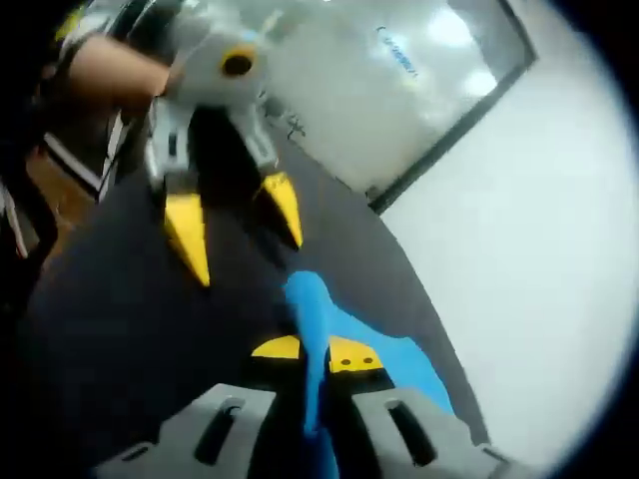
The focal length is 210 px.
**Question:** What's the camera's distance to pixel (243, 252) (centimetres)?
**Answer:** 15.5 centimetres

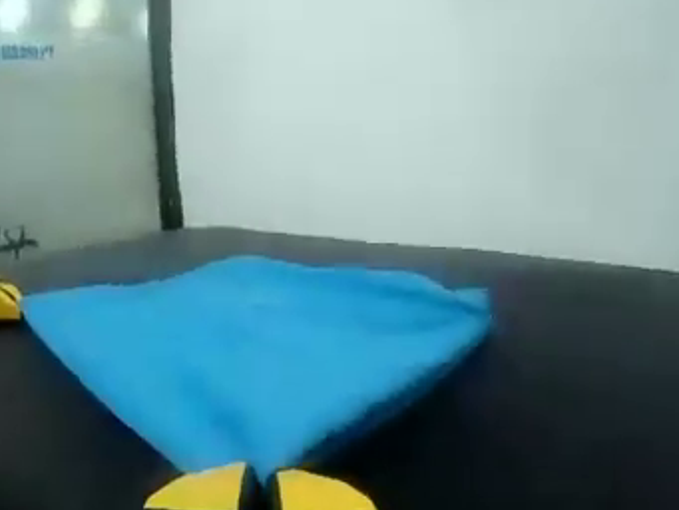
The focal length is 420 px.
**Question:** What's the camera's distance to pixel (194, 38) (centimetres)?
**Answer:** 97.2 centimetres

